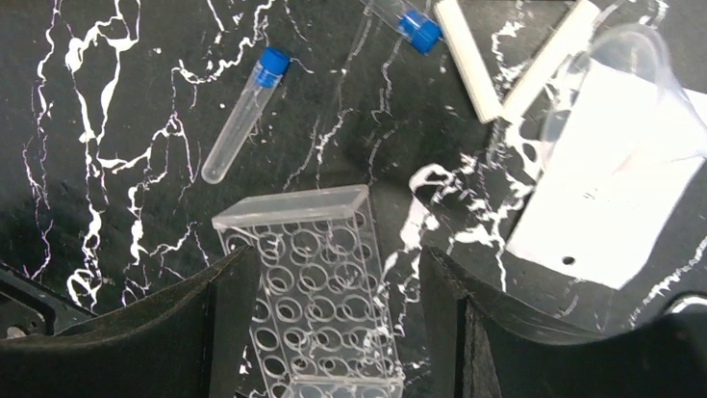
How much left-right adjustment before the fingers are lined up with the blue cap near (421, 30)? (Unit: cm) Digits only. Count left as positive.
-3.6
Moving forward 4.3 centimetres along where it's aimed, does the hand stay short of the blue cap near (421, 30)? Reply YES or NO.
YES.
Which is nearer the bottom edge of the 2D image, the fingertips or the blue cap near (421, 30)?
The fingertips.
